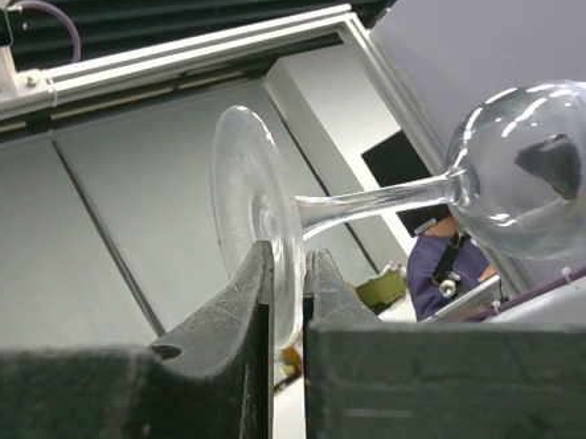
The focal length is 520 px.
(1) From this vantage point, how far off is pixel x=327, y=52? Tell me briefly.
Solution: It's 3.31 meters away.
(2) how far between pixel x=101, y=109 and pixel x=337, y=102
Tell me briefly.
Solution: It's about 1.37 meters.
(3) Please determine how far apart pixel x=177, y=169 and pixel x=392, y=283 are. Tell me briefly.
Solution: Somewhere around 1.30 meters.
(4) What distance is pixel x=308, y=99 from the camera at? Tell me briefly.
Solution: Maybe 3.10 meters.
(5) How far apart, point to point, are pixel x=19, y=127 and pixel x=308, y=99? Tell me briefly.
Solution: It's about 1.54 meters.
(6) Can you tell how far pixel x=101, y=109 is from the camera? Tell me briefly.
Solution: Estimated at 2.77 meters.
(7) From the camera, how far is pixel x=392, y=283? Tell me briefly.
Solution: Estimated at 2.72 meters.
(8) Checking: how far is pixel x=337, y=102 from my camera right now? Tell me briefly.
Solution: It's about 3.19 meters away.
